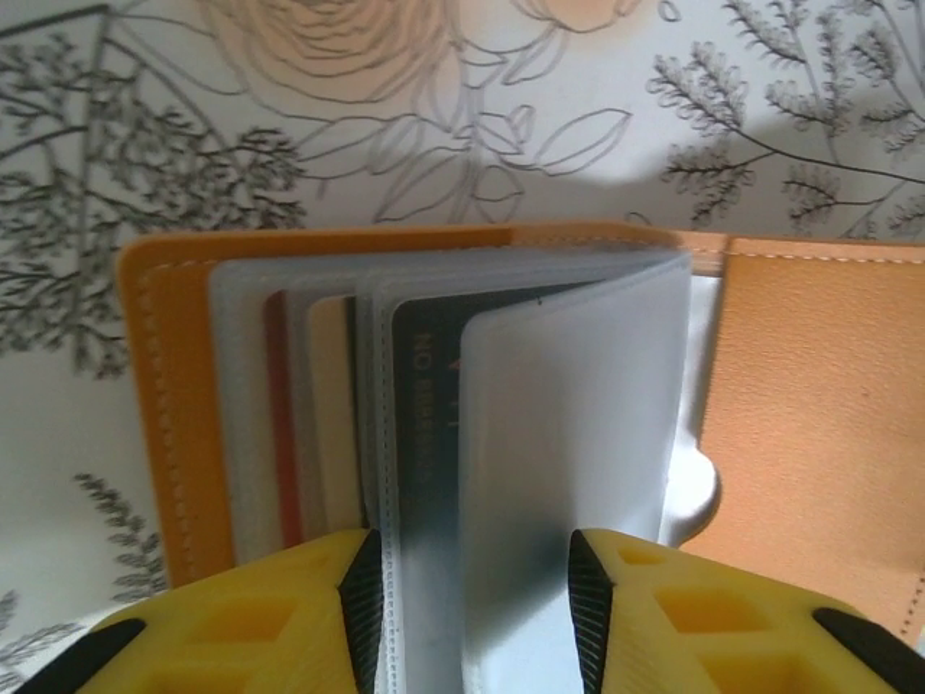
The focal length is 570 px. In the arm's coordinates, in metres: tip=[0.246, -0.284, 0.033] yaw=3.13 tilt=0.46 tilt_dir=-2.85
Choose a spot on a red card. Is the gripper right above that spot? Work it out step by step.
Red card: at (282, 435)
Spot straight below the gripper: (478, 554)
Gap right in the image ≈ -0.027 m
Gap up in the image ≈ 0.024 m
Image right, in the arm's axes = (cos(yaw), sin(yaw)) = (cos(3.13), sin(3.13)) = (-1.000, 0.012)
Image up, in the arm's axes = (-sin(yaw), cos(yaw)) = (-0.012, -1.000)
Move = gap right * image right + gap up * image up = -0.027 * (-1.000, 0.012) + 0.024 * (-0.012, -1.000) = (0.027, -0.024) m
Target = tip + move = (0.246, -0.284) + (0.027, -0.024) = (0.273, -0.308) m
Distance to move = sqrt(0.027^2 + (-0.024)^2) = 0.036 m
Lined up (within 0.02 m)? 0.036 >= 0.02, so no
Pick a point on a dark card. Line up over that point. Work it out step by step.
Dark card: at (424, 418)
Spot straight below the gripper: (478, 554)
Gap right in the image ≈ -0.008 m
Gap up in the image ≈ 0.026 m
Image right, in the arm's axes = (cos(yaw), sin(yaw)) = (cos(3.13), sin(3.13)) = (-1.000, 0.012)
Image up, in the arm's axes = (-sin(yaw), cos(yaw)) = (-0.012, -1.000)
Move = gap right * image right + gap up * image up = -0.008 * (-1.000, 0.012) + 0.026 * (-0.012, -1.000) = (0.008, -0.026) m
Target = tip + move = (0.246, -0.284) + (0.008, -0.026) = (0.254, -0.310) m
Distance to move = sqrt(0.008^2 + (-0.026)^2) = 0.027 m
Lined up already (within 0.02 m)? 0.027 >= 0.02, so no
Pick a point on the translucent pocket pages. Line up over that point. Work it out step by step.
Translucent pocket pages: at (580, 435)
Spot straight below the gripper: (478, 554)
Gap right in the image ≈ 0.021 m
Gap up in the image ≈ 0.016 m
Image right, in the arm's axes = (cos(yaw), sin(yaw)) = (cos(3.13), sin(3.13)) = (-1.000, 0.012)
Image up, in the arm's axes = (-sin(yaw), cos(yaw)) = (-0.012, -1.000)
Move = gap right * image right + gap up * image up = 0.021 * (-1.000, 0.012) + 0.016 * (-0.012, -1.000) = (-0.021, -0.016) m
Target = tip + move = (0.246, -0.284) + (-0.021, -0.016) = (0.225, -0.300) m
Distance to move = sqrt((-0.021)^2 + (-0.016)^2) = 0.026 m
Lined up already (within 0.02 m)? 0.026 >= 0.02, so no
